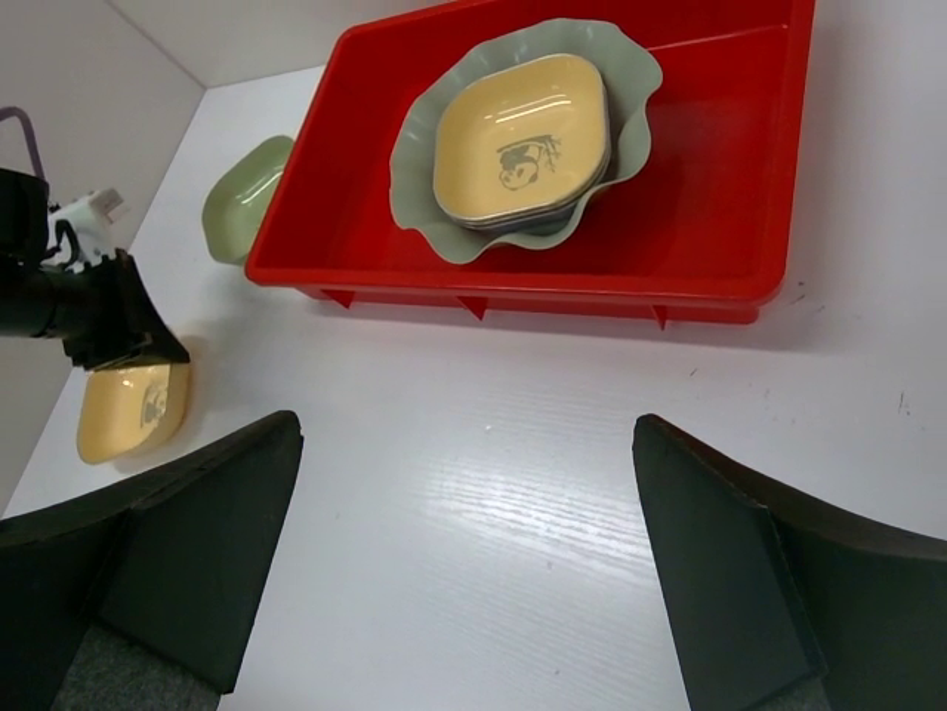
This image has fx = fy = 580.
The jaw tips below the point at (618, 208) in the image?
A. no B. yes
B

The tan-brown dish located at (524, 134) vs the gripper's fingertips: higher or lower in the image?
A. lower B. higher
B

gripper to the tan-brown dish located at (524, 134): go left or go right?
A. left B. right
B

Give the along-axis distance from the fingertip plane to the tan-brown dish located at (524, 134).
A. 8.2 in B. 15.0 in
B

